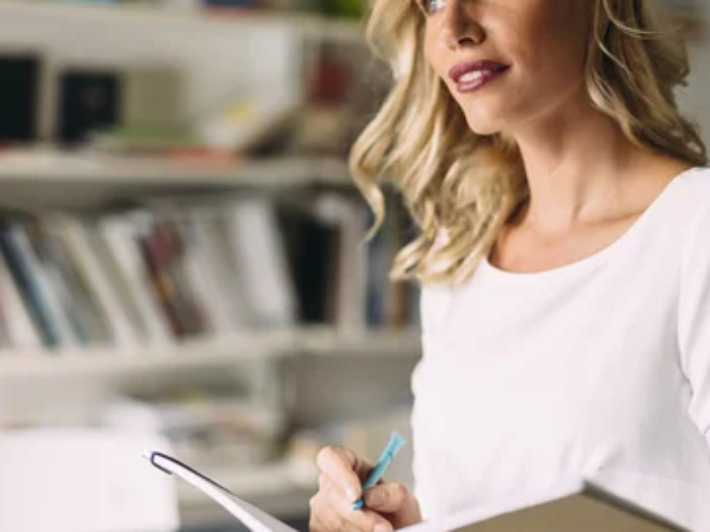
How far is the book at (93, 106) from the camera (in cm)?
338.3
